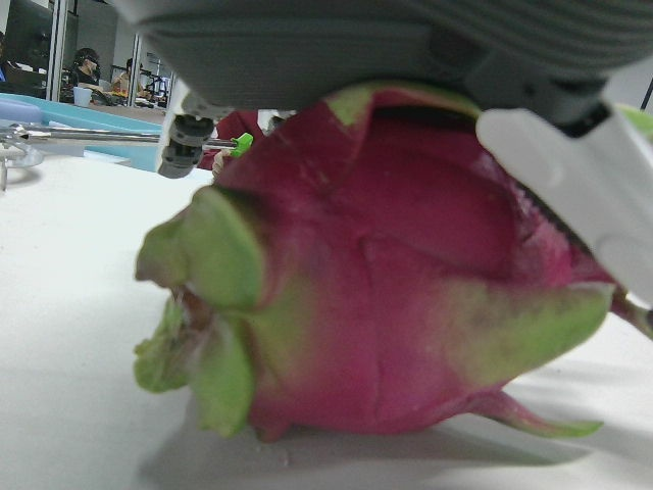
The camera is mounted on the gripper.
Q: Find out if point (286, 284) is farther than 180 mm from the camera
Answer yes or no.
A: no
Q: What depth would a depth sensor at the camera report for the fruit located at (388, 296)?
A: approximately 99 mm
Q: Give me the depth of point (435, 135).
A: approximately 98 mm
Q: Given 100 mm, is point (205, 119) nearer the camera than that? Answer yes or no.
A: no
Q: please estimate depth for point (613, 253)
A: approximately 81 mm
